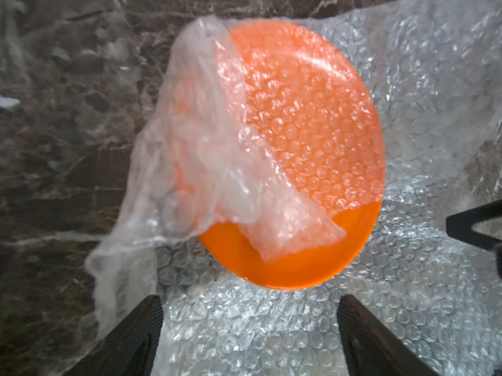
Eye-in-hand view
<question>Should you shift left or right to be lined up with the orange plate at (312,114)? Reply in plain English.</question>
<answer>Compared with the jaws, the orange plate at (312,114) is off to the right.</answer>
<question>How far away along the pointing direction is the orange plate at (312,114) from the gripper fingertips? Answer in cm. Reply in plain English.</question>
<answer>Depth-wise, along the approach, the orange plate at (312,114) lies in front of the fingers by 8.1 centimeters.</answer>
<question>Which way in the onboard image, up or down, gets the tool pointing at the orange plate at (312,114)? Reply in plain English.</question>
<answer>In the wrist camera image, pointing straight at the orange plate at (312,114) requires the gripper to move up.</answer>
